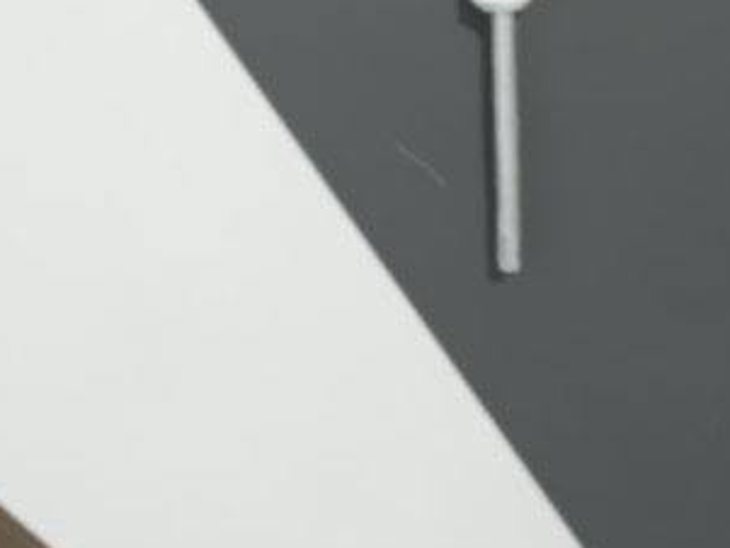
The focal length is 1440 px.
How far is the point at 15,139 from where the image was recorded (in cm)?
35.6

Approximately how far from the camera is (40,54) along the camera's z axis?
0.350 m

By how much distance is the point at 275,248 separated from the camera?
1.229ft

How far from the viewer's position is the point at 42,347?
377 mm
